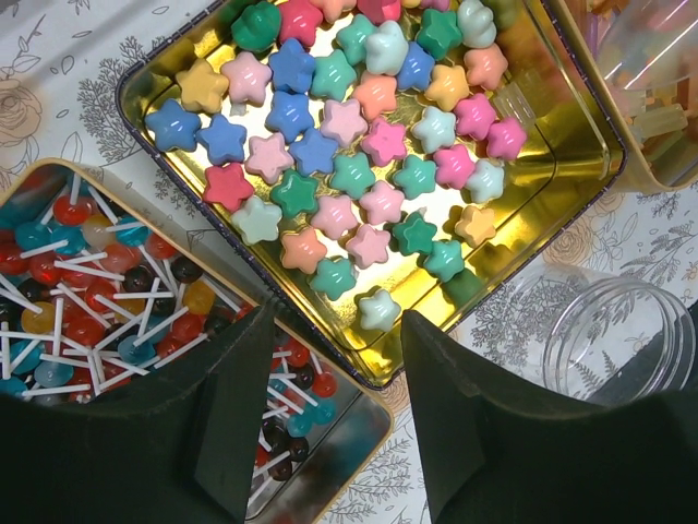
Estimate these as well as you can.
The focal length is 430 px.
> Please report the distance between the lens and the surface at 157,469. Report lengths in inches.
about 2.3in
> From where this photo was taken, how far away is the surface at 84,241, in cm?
about 19.3cm
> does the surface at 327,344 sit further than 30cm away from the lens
no
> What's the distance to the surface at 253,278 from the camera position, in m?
about 0.228m
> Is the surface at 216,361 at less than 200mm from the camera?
yes
